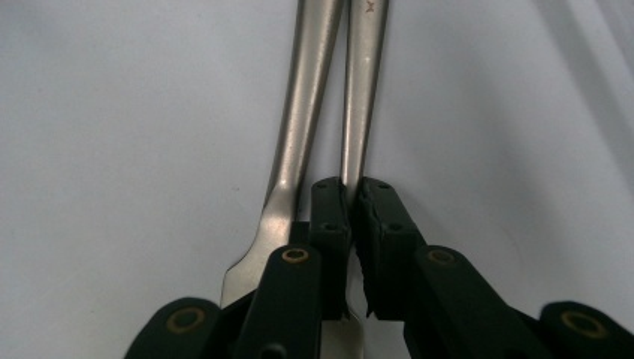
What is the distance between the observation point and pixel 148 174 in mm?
106

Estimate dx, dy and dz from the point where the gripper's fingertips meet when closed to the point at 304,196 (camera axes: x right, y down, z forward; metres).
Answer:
(-0.012, -0.002, -0.023)

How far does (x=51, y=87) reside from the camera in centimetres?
10.4

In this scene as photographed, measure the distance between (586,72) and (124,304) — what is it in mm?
171

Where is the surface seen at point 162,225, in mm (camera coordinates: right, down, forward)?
(-51, 15, 108)

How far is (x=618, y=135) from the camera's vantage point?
10.5cm

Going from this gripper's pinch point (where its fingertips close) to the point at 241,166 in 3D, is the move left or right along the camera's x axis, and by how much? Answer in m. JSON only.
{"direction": "left", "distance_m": 0.033}

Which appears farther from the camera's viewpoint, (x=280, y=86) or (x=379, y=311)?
(x=280, y=86)

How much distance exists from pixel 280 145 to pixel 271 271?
0.133 feet

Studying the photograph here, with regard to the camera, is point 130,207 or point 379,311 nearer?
point 379,311

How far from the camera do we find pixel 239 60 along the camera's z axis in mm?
103

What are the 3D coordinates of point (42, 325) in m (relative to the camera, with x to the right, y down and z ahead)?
(-0.094, 0.050, 0.111)

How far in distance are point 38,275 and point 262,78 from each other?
0.10 meters

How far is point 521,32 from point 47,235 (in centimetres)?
16.9

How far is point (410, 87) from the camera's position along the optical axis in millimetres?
104

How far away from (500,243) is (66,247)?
0.15m

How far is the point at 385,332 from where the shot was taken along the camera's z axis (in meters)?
0.10

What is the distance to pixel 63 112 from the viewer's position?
0.10 meters

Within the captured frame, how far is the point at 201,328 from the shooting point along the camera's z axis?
2.03 inches

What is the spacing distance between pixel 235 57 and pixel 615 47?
0.396 ft

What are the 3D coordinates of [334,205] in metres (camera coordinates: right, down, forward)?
(0.004, 0.006, 0.079)

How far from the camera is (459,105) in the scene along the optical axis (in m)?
0.10

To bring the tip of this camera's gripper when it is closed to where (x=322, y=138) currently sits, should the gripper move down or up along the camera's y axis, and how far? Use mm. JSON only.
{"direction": "up", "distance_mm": 18}

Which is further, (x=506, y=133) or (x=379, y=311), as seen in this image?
(x=506, y=133)

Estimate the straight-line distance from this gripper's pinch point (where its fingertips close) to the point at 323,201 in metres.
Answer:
0.03
